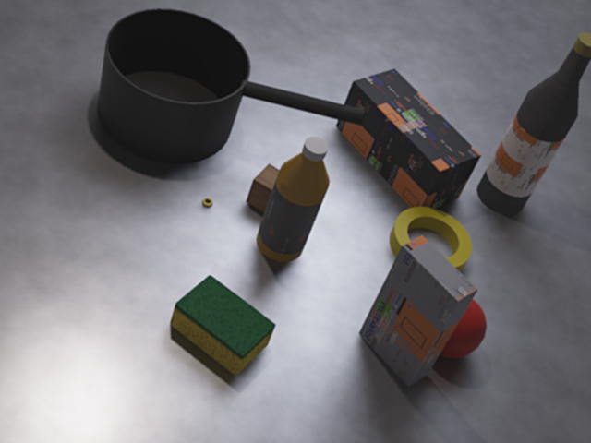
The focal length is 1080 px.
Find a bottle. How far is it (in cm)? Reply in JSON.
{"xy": [295, 203], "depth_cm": 134.5}
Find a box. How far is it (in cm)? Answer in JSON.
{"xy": [416, 310], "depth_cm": 127.4}
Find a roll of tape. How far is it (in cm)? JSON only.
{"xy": [437, 225], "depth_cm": 152.9}
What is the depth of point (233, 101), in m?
1.46
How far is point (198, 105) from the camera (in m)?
1.42
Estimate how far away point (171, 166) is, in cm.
149.0
